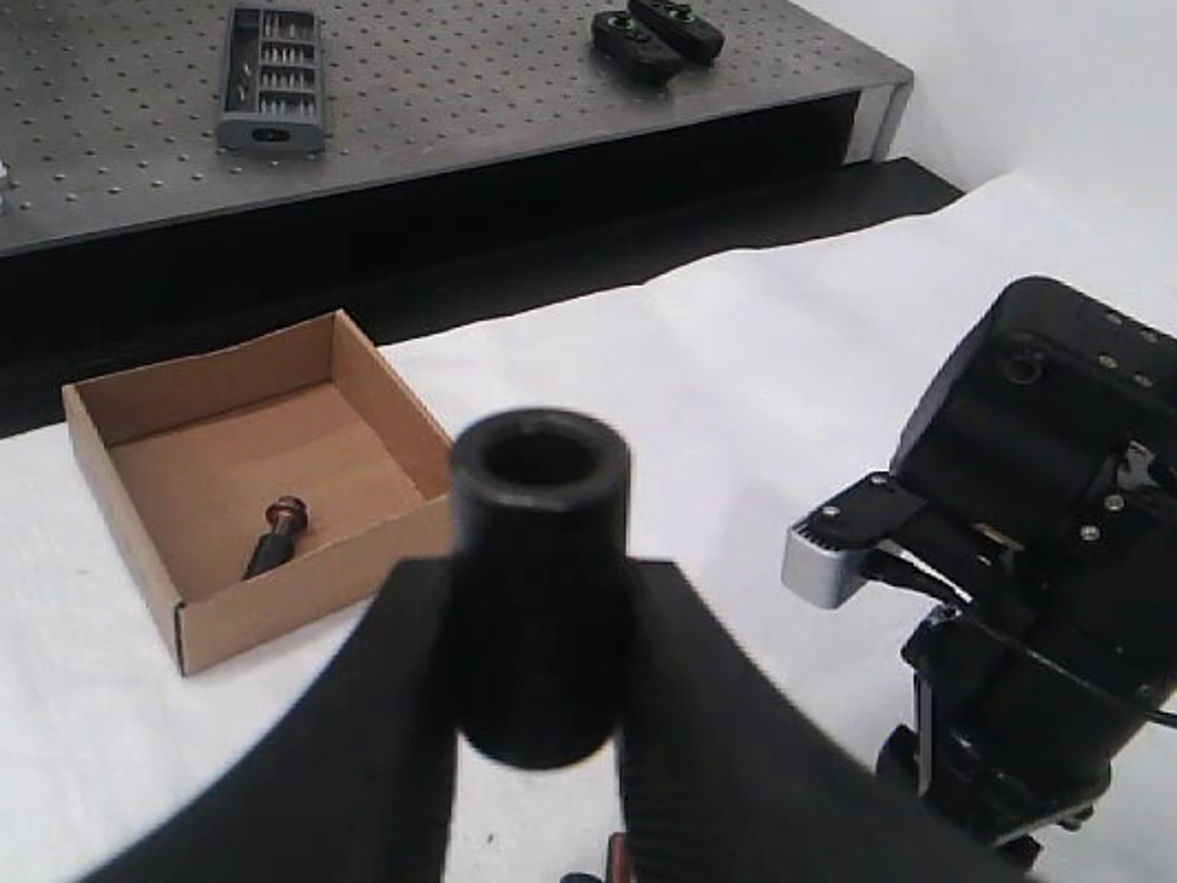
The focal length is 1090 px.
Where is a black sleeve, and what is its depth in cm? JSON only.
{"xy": [543, 503], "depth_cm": 10.0}
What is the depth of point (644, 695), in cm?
9.6
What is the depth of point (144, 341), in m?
0.647
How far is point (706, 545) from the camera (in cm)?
56.3
